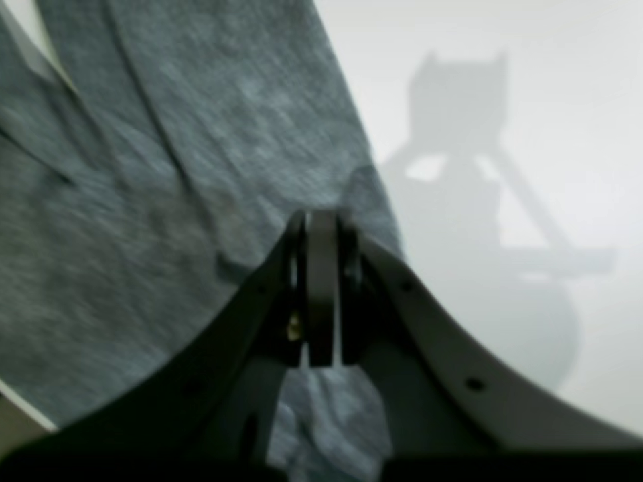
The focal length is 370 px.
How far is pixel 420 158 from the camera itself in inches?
6.61

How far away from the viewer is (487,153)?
0.17 metres

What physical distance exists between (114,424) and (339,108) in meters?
0.15

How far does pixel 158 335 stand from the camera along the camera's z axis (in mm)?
176

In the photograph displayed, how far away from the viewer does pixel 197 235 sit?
0.16 metres

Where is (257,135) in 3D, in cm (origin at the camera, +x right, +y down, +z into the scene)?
(-2.9, -4.8, 16.8)

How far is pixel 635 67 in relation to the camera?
0.15 meters

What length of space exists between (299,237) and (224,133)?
8.7 cm

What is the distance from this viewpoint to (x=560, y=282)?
0.18m

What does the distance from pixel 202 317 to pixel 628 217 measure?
0.673 ft

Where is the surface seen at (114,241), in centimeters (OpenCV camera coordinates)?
(-9.3, 0.0, 16.7)

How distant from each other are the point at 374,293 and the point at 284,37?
0.13 m

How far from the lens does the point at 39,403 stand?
0.605 feet

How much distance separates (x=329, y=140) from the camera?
0.17m

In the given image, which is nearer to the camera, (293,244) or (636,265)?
(293,244)

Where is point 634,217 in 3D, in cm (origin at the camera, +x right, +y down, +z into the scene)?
(14.8, -1.1, 16.8)

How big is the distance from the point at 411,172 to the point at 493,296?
0.07 metres

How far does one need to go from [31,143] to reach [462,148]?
0.621 ft

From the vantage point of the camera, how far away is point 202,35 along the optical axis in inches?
6.40

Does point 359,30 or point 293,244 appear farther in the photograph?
point 359,30
